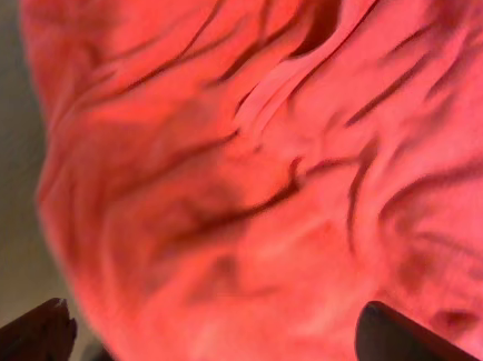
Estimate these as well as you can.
> aim check on the fabric at pixel x=309, y=164, tolerance 0.03 meters
(Y/N)
N
> how far away is the fabric at pixel x=309, y=164 from the camera in this shot
Tell me briefly.
Looks like 0.167 meters.
